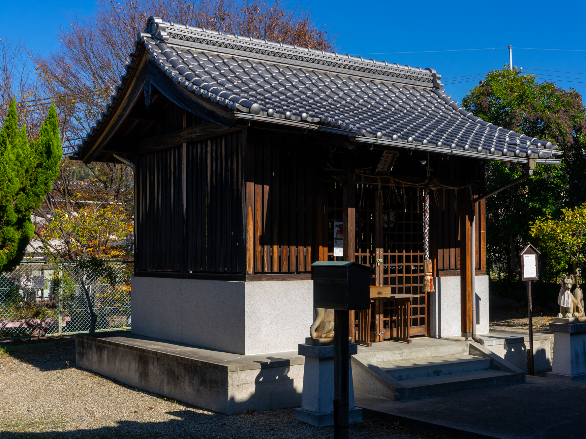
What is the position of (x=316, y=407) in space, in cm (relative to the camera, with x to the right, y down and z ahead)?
(26, 205, 640)

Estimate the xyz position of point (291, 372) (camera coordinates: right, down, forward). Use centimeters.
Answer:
(-2, 196, 749)

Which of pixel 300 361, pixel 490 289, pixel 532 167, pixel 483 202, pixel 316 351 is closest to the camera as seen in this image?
pixel 316 351

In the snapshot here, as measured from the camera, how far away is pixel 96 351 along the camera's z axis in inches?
394

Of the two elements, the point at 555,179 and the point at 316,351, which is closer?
the point at 316,351

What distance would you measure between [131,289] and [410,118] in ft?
18.5

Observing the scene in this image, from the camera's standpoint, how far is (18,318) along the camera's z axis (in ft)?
43.6

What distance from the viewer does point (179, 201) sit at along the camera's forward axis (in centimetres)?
959

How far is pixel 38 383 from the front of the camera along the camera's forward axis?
30.6ft

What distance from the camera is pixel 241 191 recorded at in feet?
26.5

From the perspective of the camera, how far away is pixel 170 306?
949cm

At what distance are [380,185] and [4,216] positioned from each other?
824 centimetres

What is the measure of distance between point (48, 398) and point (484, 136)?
298 inches

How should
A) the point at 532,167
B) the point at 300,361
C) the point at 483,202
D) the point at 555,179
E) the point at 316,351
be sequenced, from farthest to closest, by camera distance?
the point at 555,179, the point at 483,202, the point at 532,167, the point at 300,361, the point at 316,351

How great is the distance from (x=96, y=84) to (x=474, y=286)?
16004mm

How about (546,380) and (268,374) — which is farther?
(546,380)

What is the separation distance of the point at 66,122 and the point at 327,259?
1468 centimetres

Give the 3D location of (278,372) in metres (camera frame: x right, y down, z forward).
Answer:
(-0.18, 1.92, 7.36)

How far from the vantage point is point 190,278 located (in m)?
9.12

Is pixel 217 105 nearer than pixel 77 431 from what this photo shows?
No

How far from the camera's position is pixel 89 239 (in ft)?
51.8

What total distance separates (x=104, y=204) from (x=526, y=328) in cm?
1315

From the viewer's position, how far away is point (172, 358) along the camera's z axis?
7.98m
